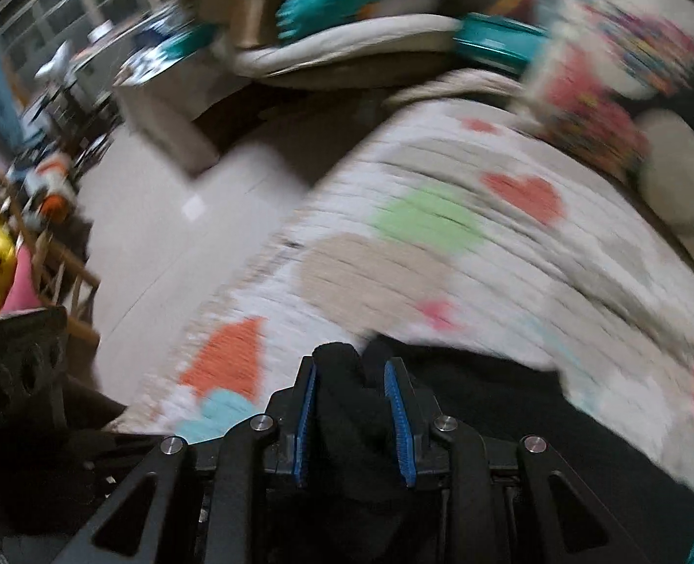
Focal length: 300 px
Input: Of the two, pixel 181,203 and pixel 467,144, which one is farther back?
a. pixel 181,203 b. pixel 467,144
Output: a.
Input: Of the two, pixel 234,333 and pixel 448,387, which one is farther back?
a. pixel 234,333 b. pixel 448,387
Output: a.
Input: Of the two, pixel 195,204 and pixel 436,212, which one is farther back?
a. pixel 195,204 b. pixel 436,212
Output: a.
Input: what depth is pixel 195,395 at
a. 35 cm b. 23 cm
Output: b.
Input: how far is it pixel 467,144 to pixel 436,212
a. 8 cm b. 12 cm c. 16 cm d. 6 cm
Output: b.
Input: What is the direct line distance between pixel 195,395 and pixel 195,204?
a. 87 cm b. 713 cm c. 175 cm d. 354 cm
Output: a.
